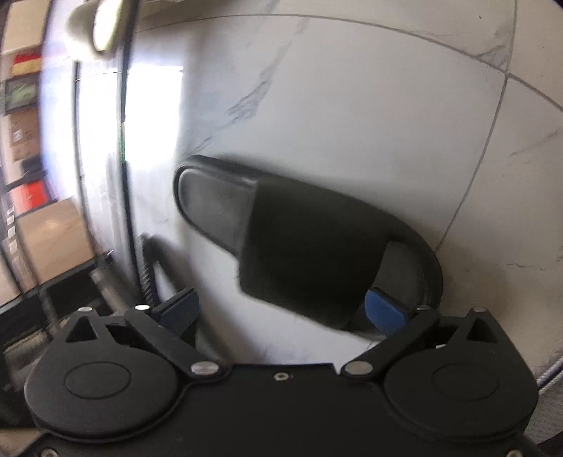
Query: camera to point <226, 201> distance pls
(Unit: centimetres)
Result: 24.3 centimetres
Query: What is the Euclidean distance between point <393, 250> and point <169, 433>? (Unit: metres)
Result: 0.175 metres
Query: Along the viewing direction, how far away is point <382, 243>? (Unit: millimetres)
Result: 164 millimetres
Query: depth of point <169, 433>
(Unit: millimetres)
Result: 35 millimetres
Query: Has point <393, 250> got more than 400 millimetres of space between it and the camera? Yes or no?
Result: no
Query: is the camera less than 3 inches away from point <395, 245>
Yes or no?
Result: no
